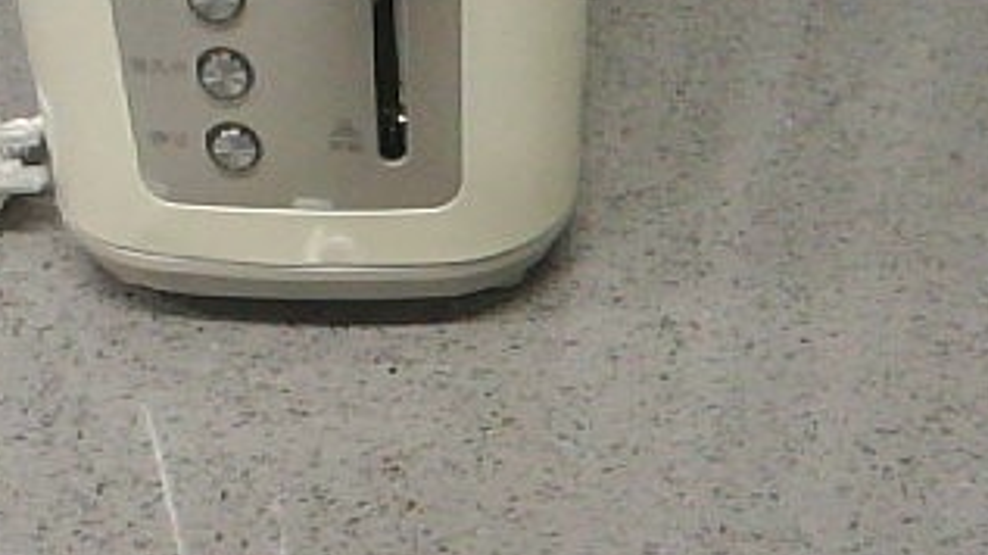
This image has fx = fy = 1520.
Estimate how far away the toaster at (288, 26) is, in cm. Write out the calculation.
Real size ~ 13.9 cm
Opposite edges: (23, 26), (584, 26)
Apparent size = 584 - 23 = 561 px
Distance from the camera = focal length * real size / apparent size = 1520 * 13.9 / 561 = 37.7 cm
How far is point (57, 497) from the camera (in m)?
0.386
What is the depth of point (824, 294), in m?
0.447
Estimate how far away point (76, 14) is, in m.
0.370
